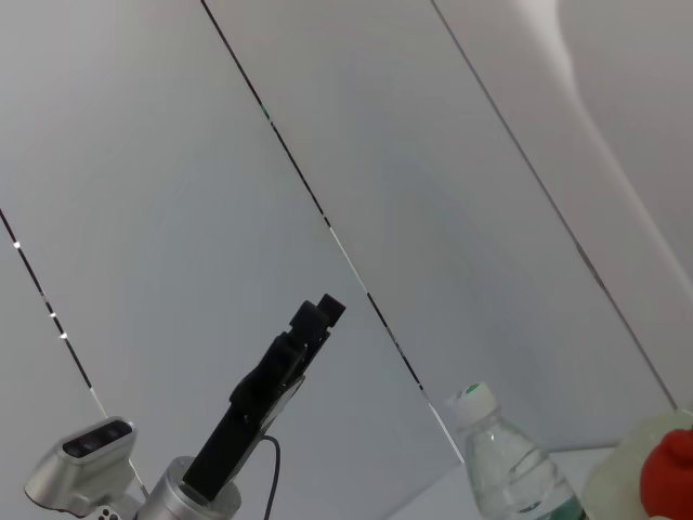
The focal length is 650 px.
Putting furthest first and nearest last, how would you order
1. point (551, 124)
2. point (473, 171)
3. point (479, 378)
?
point (479, 378) → point (473, 171) → point (551, 124)

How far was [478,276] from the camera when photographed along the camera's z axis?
0.801m

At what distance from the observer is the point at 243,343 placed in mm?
926

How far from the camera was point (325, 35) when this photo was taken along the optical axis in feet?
2.808

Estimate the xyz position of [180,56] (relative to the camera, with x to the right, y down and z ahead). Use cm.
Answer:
(-26.2, -30.9, 99.7)

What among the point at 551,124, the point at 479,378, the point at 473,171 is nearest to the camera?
the point at 551,124

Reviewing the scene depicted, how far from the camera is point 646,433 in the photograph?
1.800 feet

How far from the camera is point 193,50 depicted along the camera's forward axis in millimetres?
1006

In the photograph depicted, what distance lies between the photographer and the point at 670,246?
577mm

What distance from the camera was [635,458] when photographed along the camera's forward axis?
20.92 inches

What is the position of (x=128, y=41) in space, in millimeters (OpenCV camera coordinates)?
(-331, -323, 972)

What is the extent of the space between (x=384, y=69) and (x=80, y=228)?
45.7 cm

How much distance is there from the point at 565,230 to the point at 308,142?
1.497ft

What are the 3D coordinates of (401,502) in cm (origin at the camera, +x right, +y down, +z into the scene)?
(6.7, 34.2, 93.9)

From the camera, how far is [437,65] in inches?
28.13

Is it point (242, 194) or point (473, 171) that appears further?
point (242, 194)

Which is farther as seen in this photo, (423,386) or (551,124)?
(423,386)

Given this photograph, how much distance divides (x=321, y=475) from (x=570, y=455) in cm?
33.8

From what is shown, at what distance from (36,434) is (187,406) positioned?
18.1 cm

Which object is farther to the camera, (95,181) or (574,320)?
(95,181)

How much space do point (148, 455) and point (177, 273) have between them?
0.244 metres

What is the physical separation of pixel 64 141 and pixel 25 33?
166 mm

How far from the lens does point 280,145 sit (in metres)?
1.028
